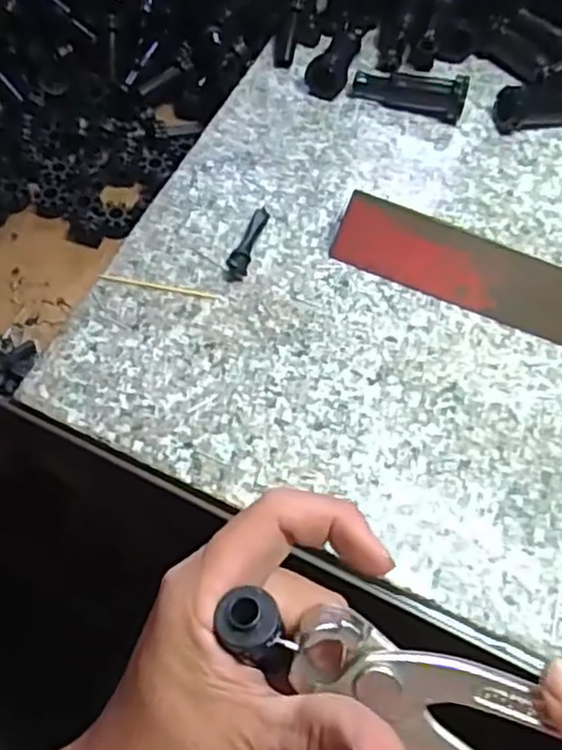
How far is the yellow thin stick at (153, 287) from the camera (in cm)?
35.3
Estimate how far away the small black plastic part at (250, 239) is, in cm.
36.7
